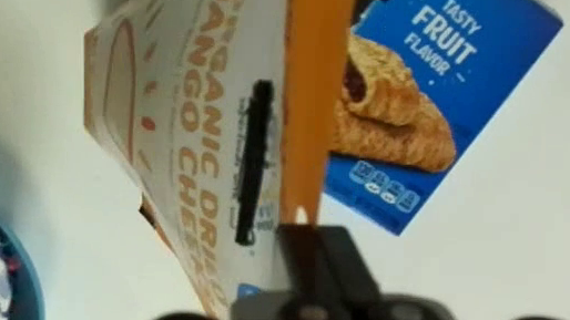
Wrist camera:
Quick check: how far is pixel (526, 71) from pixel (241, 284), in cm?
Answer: 30.2 centimetres
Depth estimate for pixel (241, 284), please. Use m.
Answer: 0.207 metres
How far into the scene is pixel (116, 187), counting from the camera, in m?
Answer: 0.478 metres
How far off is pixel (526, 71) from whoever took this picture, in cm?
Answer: 46.3 centimetres
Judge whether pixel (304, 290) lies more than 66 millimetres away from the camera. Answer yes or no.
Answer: yes
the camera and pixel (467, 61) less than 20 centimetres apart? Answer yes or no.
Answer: no
